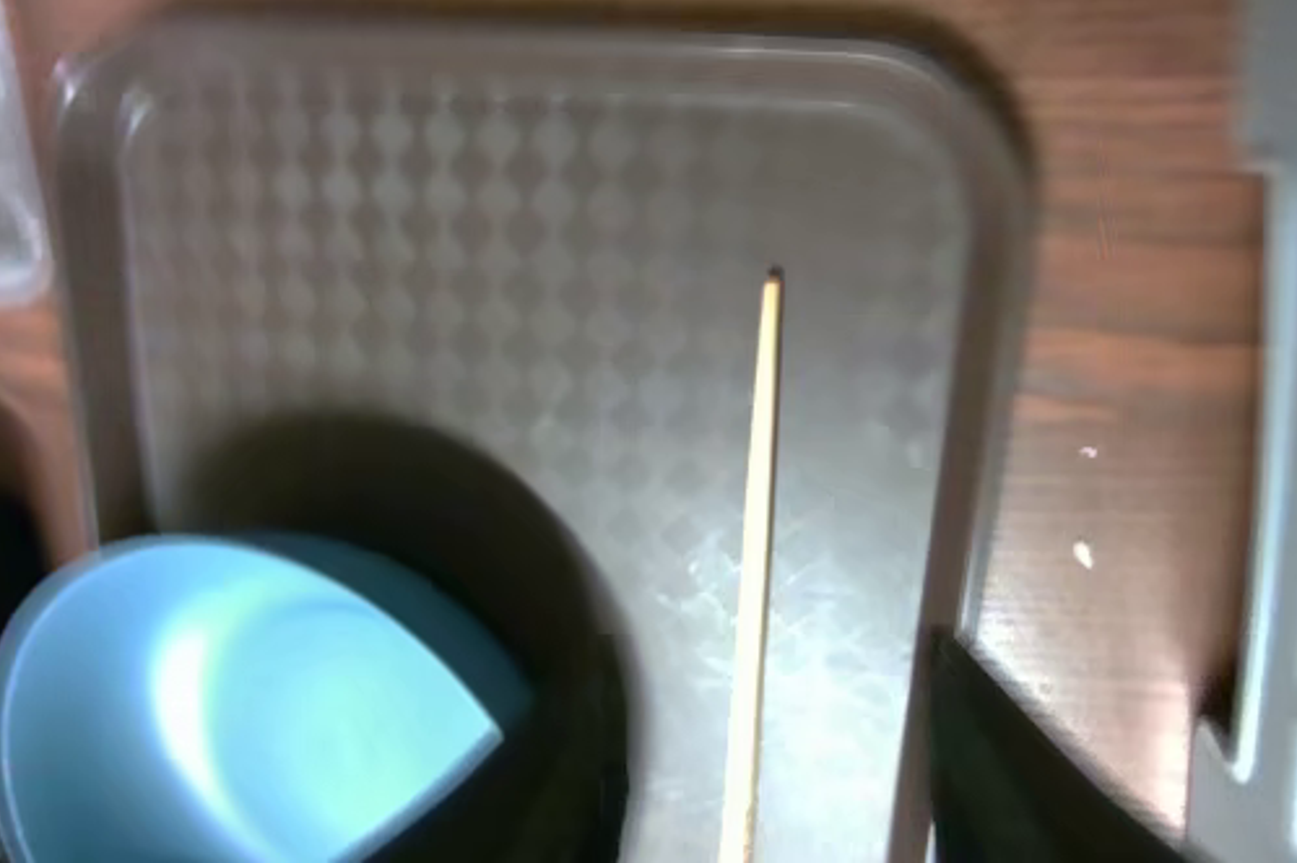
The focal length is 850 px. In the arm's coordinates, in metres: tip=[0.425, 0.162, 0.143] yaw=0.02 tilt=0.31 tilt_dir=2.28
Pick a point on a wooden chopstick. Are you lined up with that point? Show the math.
Wooden chopstick: pixel (768, 380)
Spot straight below the gripper: (868, 416)
Error right in the image ≈ -0.030 m
Error up in the image ≈ 0.009 m
Image right, in the arm's axes = (cos(yaw), sin(yaw)) = (cos(0.02), sin(0.02)) = (1.000, 0.020)
Image up, in the arm's axes = (-sin(yaw), cos(yaw)) = (-0.020, 1.000)
Move = error right * image right + error up * image up = -0.030 * (1.000, 0.020) + 0.009 * (-0.020, 1.000) = (-0.030, 0.008) m
New position = tip + move = (0.425, 0.162) + (-0.030, 0.008) = (0.395, 0.170) m
Distance to move = sqrt((-0.030)^2 + 0.008^2) = 0.031 m
Lined up (within 0.02 m)? 0.031 >= 0.02, so no
